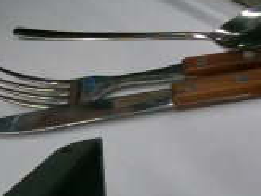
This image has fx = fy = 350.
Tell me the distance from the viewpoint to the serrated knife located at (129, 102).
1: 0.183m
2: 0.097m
1

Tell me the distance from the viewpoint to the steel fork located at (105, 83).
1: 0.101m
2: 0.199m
2

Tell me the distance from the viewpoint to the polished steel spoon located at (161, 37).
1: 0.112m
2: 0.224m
2

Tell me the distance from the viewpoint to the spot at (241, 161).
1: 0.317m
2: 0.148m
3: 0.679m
2

